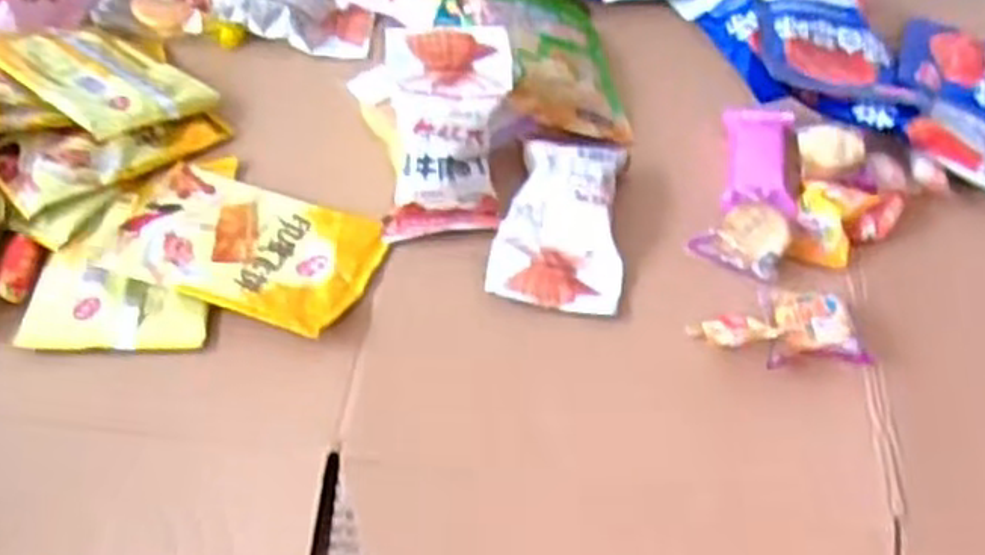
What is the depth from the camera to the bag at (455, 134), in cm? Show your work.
Opposite edges: (448, 26), (447, 232)
Real size across the view ≈ 12.7 cm
Size in the image = √((448 − 447)² + (232 − 26)²) = 206 px
Focal length ≈ 1010 px
Depth = focal length × real size ÷ size in the image = 1010 × 12.7 ÷ 206 = 62.3 cm
